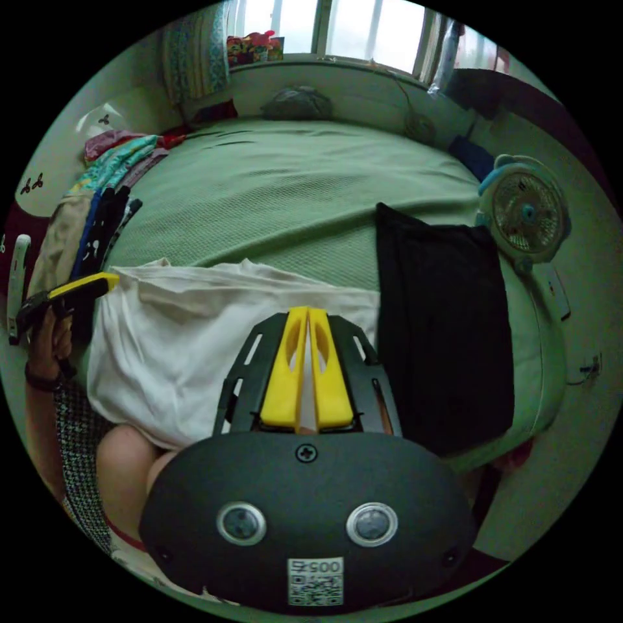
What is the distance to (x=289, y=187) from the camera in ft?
1.187

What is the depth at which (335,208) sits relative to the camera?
34.3 cm

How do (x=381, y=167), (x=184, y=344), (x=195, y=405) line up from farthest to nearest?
(x=381, y=167) → (x=184, y=344) → (x=195, y=405)

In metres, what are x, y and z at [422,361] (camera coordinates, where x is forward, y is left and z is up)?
(0.219, -0.148, -0.061)

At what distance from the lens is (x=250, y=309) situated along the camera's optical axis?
0.252 metres

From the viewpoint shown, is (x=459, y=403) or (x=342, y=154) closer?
(x=459, y=403)

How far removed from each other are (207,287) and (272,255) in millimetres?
116

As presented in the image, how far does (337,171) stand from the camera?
40.2 centimetres

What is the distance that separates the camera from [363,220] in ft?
1.024

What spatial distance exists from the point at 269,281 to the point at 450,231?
390 mm

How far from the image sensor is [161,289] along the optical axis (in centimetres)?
25.4

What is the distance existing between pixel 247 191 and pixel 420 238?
390 millimetres

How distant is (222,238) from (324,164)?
0.384m

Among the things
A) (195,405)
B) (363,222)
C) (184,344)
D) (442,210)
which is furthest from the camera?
(442,210)

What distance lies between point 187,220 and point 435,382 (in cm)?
55.2

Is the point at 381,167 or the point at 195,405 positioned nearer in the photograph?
the point at 195,405

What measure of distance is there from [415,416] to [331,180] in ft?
1.675

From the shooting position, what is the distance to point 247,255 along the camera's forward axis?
0.908ft

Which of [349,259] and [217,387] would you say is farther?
[349,259]

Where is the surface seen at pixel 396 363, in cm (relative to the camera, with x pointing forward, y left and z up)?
(22.0, -10.6, -6.1)

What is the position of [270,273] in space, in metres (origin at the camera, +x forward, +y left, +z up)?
(0.270, 0.067, 0.066)

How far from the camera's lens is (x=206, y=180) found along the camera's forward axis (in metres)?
0.381

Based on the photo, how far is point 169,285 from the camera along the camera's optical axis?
0.256 metres
